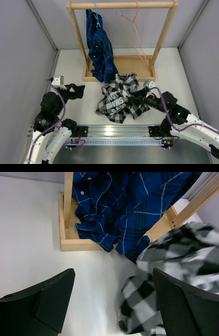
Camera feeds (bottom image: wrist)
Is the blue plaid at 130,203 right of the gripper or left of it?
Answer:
right
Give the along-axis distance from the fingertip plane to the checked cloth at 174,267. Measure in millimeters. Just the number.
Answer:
73
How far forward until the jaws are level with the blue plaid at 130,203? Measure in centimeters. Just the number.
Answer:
28.4
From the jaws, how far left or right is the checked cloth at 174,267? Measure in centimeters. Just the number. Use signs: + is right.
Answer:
12.8
